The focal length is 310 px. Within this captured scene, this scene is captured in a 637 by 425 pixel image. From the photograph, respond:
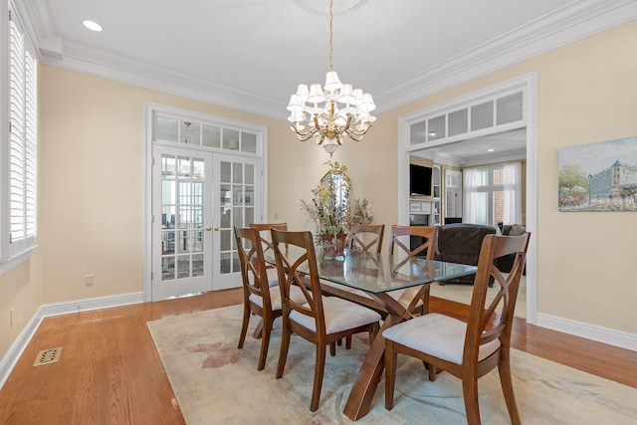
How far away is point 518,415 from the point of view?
152 centimetres

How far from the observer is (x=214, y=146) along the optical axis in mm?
4410

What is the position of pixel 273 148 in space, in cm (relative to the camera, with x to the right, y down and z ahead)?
(-73, -103, 500)

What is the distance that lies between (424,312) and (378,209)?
2660 millimetres

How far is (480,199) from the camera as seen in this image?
356 inches

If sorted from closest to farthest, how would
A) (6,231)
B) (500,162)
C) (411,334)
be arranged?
(411,334), (6,231), (500,162)

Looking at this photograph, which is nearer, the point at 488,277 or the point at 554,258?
the point at 488,277

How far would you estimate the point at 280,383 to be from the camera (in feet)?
6.42

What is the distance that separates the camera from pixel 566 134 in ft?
9.41

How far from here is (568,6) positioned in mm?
2668

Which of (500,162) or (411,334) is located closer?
(411,334)

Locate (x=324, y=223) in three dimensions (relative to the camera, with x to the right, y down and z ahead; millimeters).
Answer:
(61, 104, 2938)

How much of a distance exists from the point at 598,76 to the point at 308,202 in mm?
3865

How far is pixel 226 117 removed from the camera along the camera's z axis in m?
4.52

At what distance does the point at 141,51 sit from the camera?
3432 millimetres

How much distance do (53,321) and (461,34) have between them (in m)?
5.00

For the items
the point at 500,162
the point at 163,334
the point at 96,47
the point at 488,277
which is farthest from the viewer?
the point at 500,162

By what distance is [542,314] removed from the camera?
119 inches

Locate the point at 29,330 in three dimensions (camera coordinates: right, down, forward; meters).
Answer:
(-2.55, 1.04, 2.73)

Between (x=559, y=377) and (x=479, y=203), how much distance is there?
7.79 m

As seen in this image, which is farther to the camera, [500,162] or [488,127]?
[500,162]

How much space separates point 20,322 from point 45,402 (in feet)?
3.75

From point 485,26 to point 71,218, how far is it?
15.4 feet
